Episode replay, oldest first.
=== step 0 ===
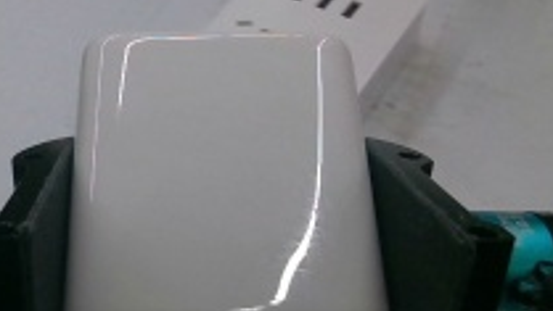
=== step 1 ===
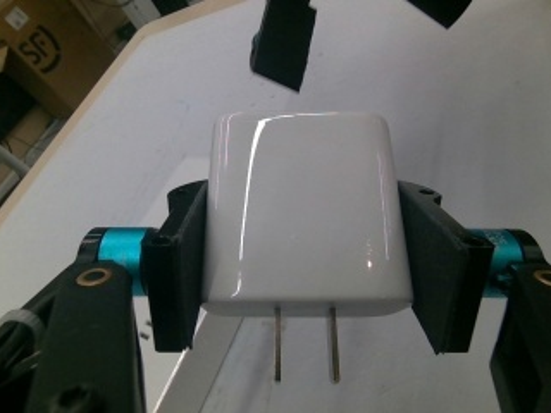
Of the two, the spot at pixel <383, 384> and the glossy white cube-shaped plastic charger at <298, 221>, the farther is the spot at pixel <383, 384>.
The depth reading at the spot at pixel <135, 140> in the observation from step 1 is 38.2 centimeters.
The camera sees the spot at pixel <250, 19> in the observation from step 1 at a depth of 44.5 centimeters.
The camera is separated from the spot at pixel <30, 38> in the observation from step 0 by 33.5 centimeters.
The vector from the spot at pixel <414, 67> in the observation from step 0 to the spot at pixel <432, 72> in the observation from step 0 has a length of 0.9 centimeters.
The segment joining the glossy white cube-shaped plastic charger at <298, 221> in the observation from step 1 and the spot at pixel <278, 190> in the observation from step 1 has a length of 1.0 centimeters.
